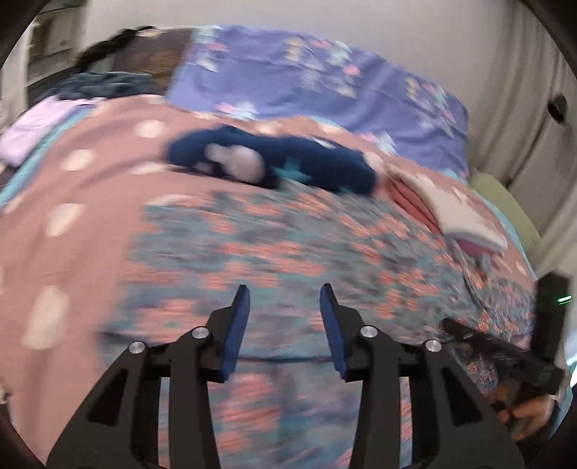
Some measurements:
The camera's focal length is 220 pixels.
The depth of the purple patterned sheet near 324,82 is 73.9 cm.
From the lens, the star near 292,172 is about 32.7 cm away.
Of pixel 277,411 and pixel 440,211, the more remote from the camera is pixel 440,211.
